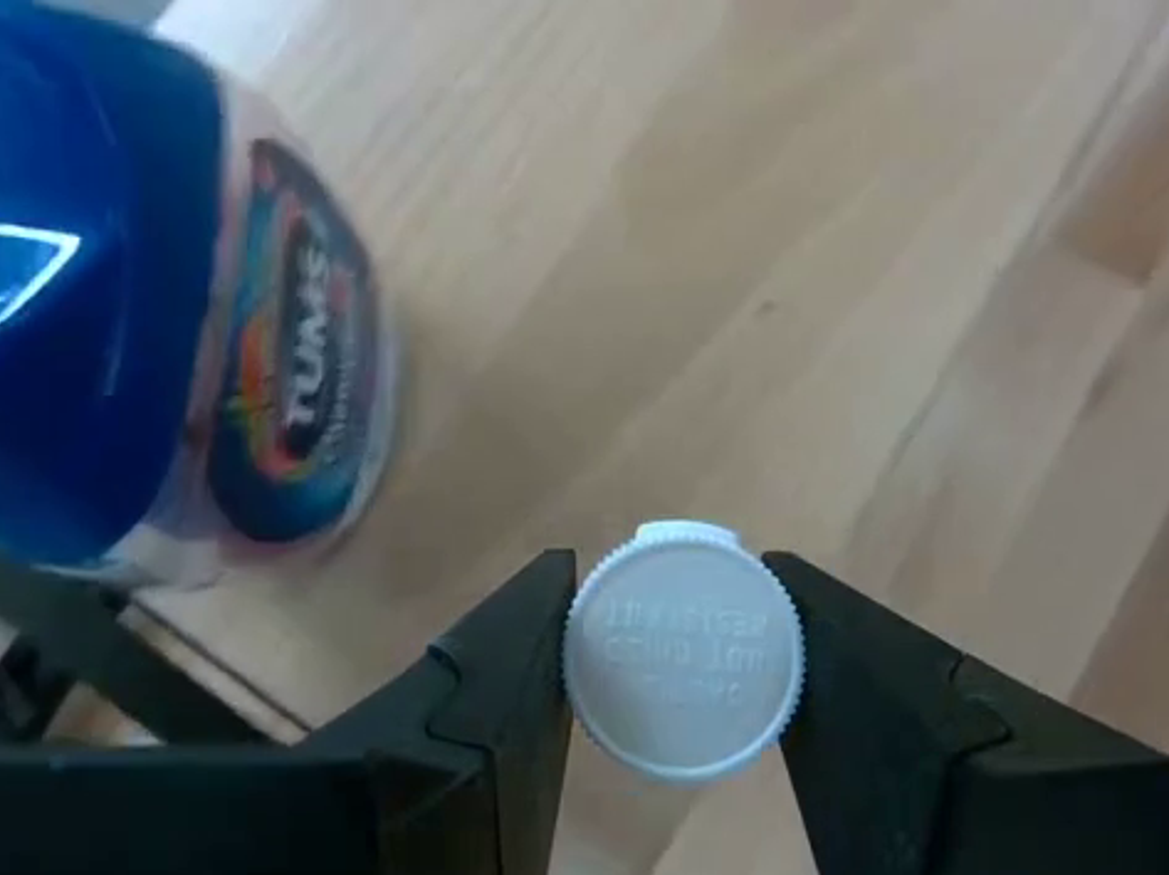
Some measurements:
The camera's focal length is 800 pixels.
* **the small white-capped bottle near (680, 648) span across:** 3 cm
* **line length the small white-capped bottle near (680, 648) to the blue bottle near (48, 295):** 7 cm
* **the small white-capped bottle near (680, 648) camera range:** 9 cm
